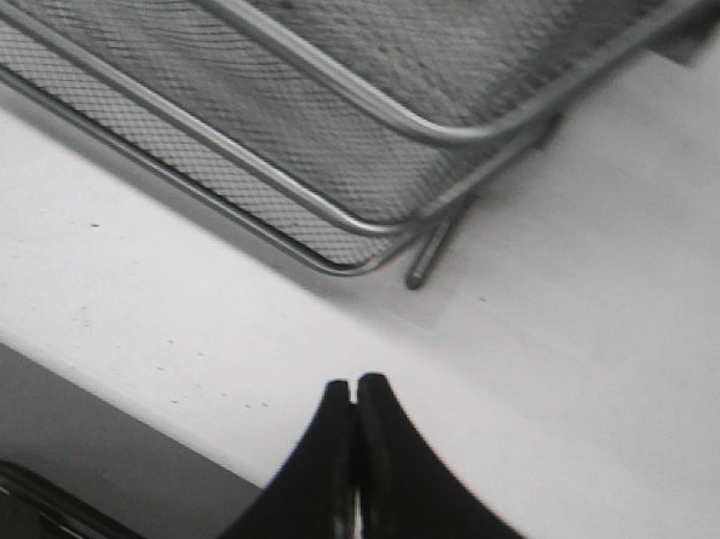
**Quick one: depth of pixel column 697, row 7?**
approx. 18.0 centimetres

**Next: depth of pixel column 608, row 179 minus depth of pixel column 261, row 329.**
approx. 4.3 centimetres

**Which of pixel column 209, row 134 and pixel column 489, row 239 is the camera farther from?**
pixel column 489, row 239

